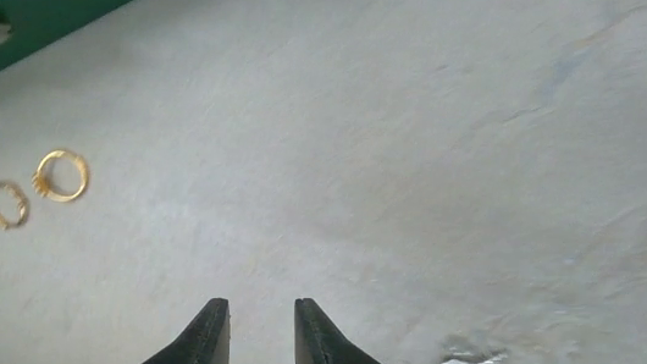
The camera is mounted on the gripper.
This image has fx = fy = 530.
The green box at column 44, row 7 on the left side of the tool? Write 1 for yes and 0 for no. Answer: 1
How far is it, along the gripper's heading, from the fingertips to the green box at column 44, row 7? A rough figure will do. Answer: 9 cm
